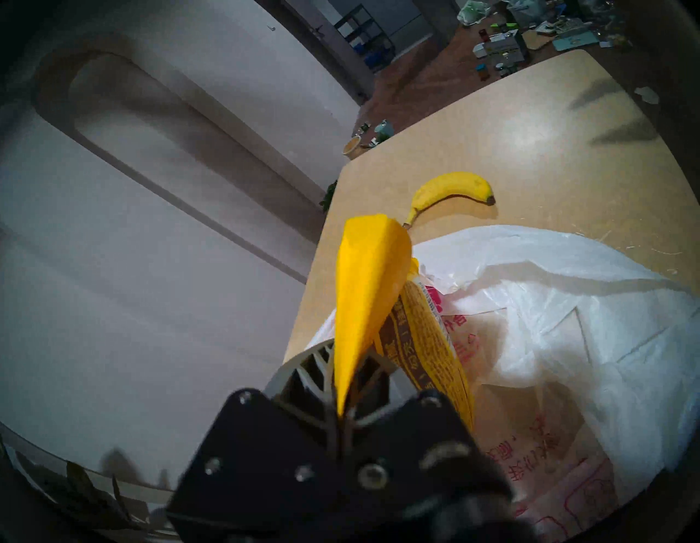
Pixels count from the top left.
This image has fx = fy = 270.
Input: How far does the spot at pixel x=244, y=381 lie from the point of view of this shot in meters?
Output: 1.47 m
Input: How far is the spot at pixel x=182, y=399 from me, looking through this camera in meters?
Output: 1.21 m
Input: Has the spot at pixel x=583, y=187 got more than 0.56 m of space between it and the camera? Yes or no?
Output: No
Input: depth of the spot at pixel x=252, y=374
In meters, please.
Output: 1.51 m
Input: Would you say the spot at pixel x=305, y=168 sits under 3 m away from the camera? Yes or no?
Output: Yes
